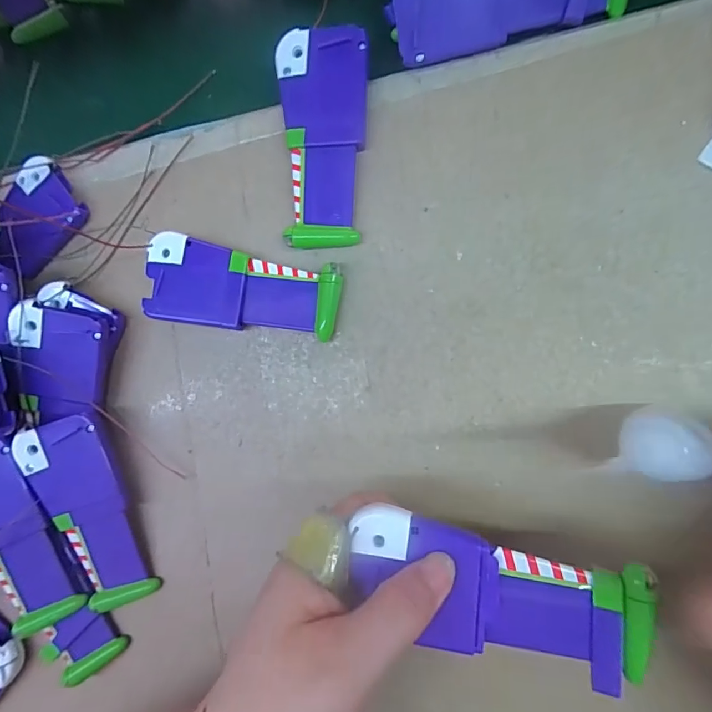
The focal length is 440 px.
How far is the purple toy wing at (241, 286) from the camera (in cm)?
25.9
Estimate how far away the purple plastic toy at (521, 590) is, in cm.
17.9
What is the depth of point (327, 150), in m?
0.244
